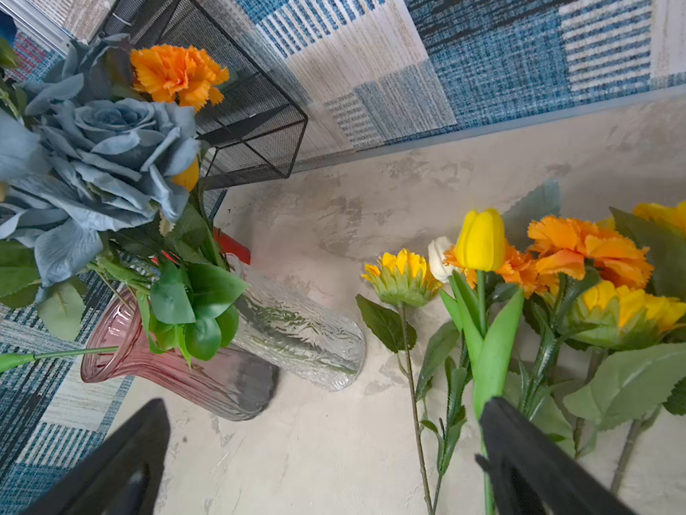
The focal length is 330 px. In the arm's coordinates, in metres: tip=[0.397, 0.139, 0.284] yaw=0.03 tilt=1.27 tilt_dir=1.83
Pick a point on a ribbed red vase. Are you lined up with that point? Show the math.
Ribbed red vase: at (230, 384)
Spot straight below the gripper: (531, 508)
Error right in the picture ~ -0.292 m
Error up in the picture ~ 0.122 m
Picture right, in the arm's axes = (cos(yaw), sin(yaw)) = (cos(0.03), sin(0.03)) = (1.000, 0.030)
Picture up, in the arm's axes = (-sin(yaw), cos(yaw)) = (-0.030, 1.000)
Move = error right * picture right + error up * picture up = -0.292 * (1.000, 0.030) + 0.122 * (-0.030, 1.000) = (-0.296, 0.113) m
Target = tip + move = (0.397, 0.139) + (-0.296, 0.113) = (0.101, 0.252) m
Length of the move = sqrt((-0.296)**2 + 0.113**2) = 0.317 m
Lined up (within 0.02 m)? 0.317 >= 0.02, so no
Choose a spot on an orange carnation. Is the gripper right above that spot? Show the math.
Orange carnation: at (570, 241)
Spot straight below the gripper: (531, 508)
Error right in the picture ~ 0.095 m
Error up in the picture ~ 0.126 m
Picture right, in the arm's axes = (cos(yaw), sin(yaw)) = (cos(0.03), sin(0.03)) = (1.000, 0.030)
Picture up, in the arm's axes = (-sin(yaw), cos(yaw)) = (-0.030, 1.000)
Move = error right * picture right + error up * picture up = 0.095 * (1.000, 0.030) + 0.126 * (-0.030, 1.000) = (0.091, 0.129) m
Target = tip + move = (0.397, 0.139) + (0.091, 0.129) = (0.488, 0.268) m
Length of the move = sqrt(0.091**2 + 0.129**2) = 0.158 m
Lined up (within 0.02 m)? 0.158 >= 0.02, so no
